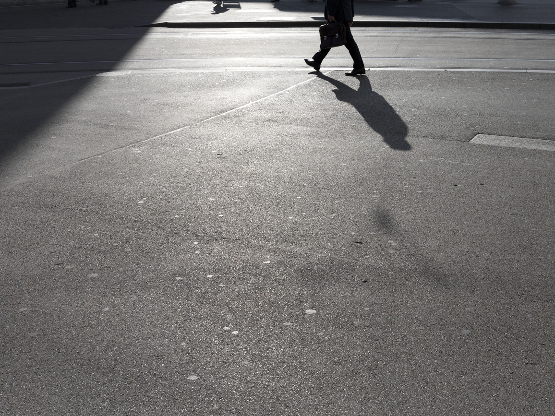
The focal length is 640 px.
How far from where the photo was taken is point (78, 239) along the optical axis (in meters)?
5.17

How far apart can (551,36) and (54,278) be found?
15847 mm

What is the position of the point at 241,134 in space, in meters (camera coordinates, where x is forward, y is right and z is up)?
(8.05, -0.46, 0.93)

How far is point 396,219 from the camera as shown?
5.39m

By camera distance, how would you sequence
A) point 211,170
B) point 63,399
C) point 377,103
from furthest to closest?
point 377,103
point 211,170
point 63,399

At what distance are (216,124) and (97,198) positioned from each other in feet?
9.40

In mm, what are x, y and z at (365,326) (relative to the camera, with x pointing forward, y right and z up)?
(3850, 532, -716)

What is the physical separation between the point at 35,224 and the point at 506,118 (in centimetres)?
608

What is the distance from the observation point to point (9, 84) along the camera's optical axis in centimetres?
1200

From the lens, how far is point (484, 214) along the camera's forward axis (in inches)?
214

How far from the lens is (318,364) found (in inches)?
137

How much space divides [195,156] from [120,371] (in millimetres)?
4045

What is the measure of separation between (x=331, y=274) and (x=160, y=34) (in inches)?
624

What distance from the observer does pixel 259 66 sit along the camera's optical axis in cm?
1267

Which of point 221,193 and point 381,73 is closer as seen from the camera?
point 221,193

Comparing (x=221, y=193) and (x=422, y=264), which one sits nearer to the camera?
(x=422, y=264)

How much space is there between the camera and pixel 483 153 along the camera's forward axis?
711 centimetres

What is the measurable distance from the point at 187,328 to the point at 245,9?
22.7 meters

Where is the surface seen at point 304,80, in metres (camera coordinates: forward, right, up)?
(11.16, 0.47, 2.23)

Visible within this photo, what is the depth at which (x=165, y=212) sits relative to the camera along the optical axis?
5.65 metres

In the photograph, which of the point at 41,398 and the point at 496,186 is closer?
the point at 41,398

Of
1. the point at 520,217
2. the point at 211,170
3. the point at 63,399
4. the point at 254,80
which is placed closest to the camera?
the point at 63,399

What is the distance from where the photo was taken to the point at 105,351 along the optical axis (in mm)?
3656
